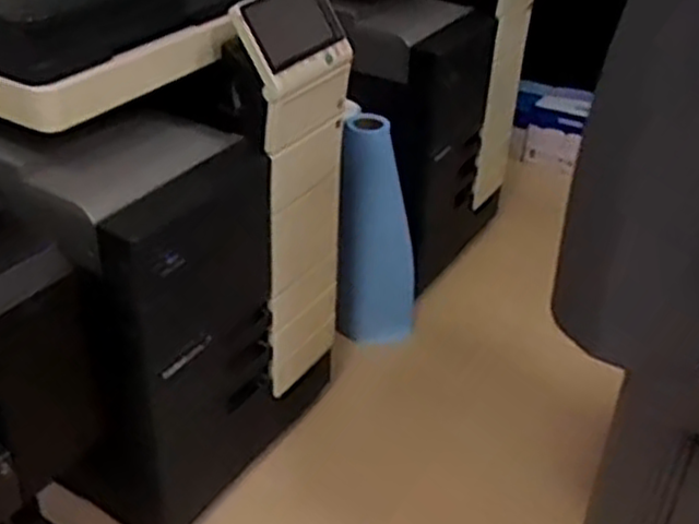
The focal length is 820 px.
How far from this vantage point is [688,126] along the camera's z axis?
3.525 ft

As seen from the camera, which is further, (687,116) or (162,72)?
(162,72)

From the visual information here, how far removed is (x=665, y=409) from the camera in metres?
1.09

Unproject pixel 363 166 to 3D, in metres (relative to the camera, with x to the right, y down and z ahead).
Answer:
(0.039, -0.274, 2.341)

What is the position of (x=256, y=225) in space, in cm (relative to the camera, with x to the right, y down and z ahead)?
(-19.5, -7.7, 170.5)

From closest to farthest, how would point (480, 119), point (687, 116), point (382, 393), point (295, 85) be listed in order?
point (687, 116)
point (295, 85)
point (382, 393)
point (480, 119)

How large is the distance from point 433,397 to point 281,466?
0.47 metres

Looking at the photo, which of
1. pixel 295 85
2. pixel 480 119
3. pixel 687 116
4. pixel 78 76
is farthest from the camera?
pixel 480 119

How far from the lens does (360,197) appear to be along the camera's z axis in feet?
7.75

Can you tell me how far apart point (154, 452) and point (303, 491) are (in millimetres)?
544

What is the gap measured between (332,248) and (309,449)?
2.099 ft

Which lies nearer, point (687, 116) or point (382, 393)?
point (687, 116)

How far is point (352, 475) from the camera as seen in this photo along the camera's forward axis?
229.9 centimetres

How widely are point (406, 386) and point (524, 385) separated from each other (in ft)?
1.14

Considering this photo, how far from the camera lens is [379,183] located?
2419 millimetres

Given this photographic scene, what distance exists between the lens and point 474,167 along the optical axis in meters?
2.92

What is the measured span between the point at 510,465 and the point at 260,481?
717 millimetres

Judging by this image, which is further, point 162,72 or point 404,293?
point 404,293

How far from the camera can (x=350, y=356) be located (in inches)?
98.10

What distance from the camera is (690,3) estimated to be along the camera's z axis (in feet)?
2.90

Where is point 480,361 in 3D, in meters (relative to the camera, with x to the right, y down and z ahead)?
(0.362, 0.277, 2.298)

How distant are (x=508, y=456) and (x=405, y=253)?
0.69 meters

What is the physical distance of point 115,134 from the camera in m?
1.51
